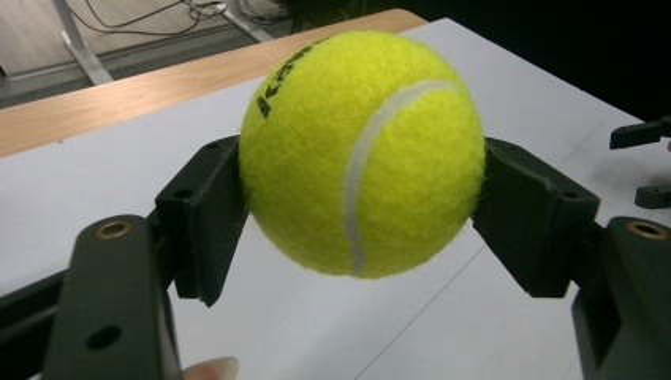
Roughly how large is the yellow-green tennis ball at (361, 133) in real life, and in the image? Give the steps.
Physical span: about 6.4 cm
Opposite edges: (361, 32), (361, 276)
Span in the image = 276 - 32 = 244 px
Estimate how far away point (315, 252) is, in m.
0.093
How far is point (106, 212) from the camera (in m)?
0.258
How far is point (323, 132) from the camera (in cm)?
7.9
